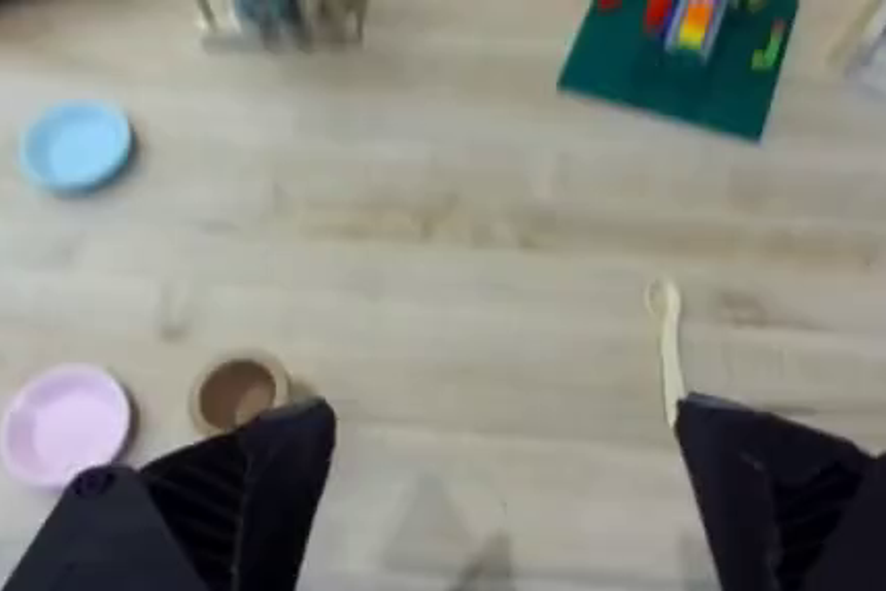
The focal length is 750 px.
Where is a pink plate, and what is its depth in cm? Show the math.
Location: (66, 421)
Edge pixels: (3, 456), (125, 392)
Span in the image = √((125 − 3)² + (456 − 392)²) = 138 px
Real span ≈ 8.2 cm
Depth = focal length × real span ÷ span in the image = 750 × 8.2 ÷ 138 = 44.6 cm
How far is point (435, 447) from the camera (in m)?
0.48
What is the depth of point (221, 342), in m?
0.50
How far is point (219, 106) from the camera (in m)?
0.58
